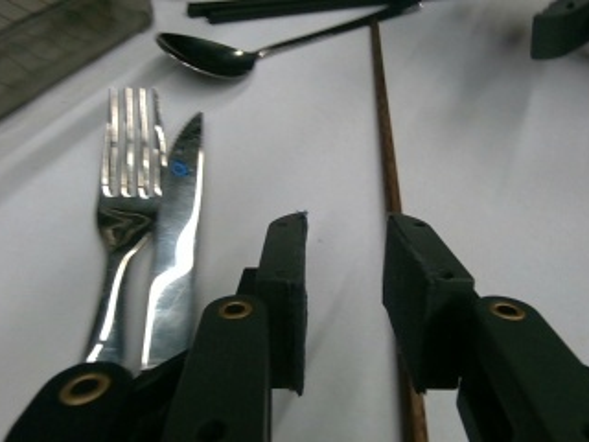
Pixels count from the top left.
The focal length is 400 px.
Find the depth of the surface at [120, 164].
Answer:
16.0 centimeters
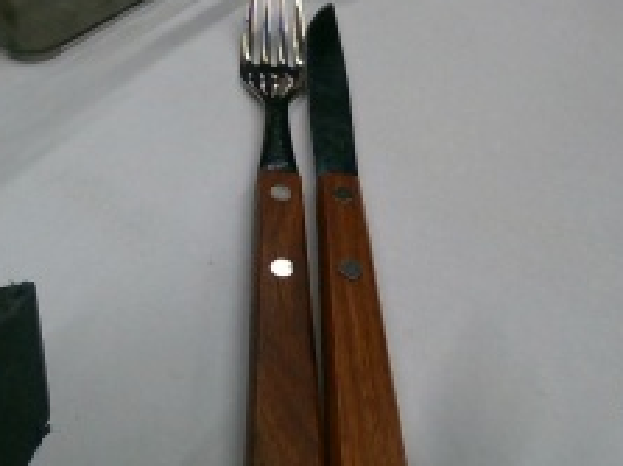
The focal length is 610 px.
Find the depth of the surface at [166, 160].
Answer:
18.8 centimeters
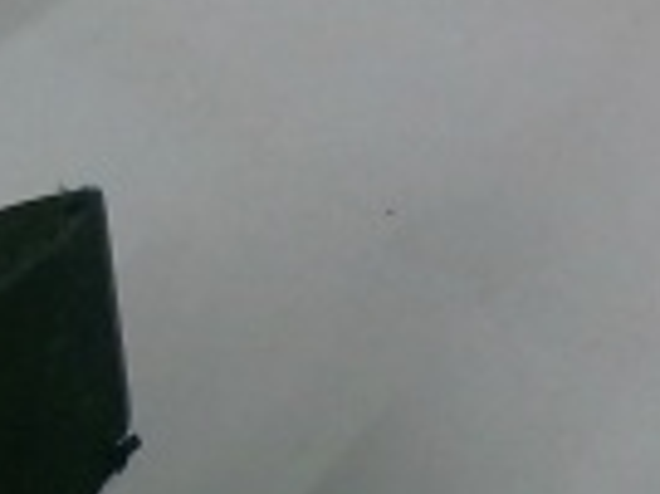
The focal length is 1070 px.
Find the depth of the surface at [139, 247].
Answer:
14.8 centimeters
